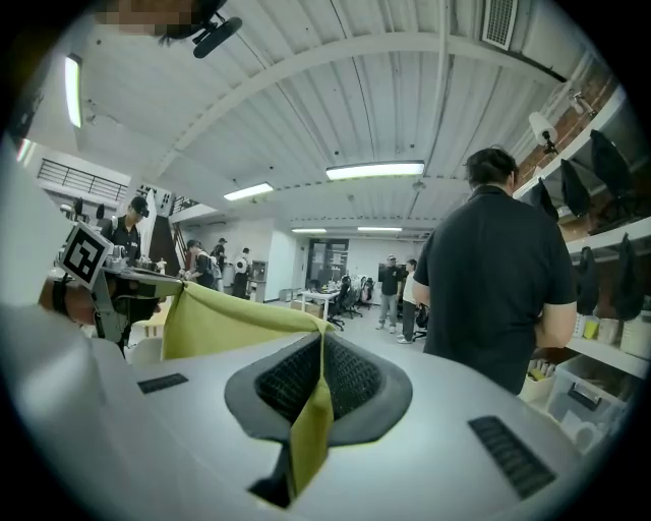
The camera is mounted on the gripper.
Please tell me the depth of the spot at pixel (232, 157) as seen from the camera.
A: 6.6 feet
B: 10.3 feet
A
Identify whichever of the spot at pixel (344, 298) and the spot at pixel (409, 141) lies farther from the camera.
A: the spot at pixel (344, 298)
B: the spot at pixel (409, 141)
A
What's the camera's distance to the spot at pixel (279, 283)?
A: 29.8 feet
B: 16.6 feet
B
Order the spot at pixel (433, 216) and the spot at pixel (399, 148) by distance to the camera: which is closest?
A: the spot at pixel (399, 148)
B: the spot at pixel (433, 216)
A
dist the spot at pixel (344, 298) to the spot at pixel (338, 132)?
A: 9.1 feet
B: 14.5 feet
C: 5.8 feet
A
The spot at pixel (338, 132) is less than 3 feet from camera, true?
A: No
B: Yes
A
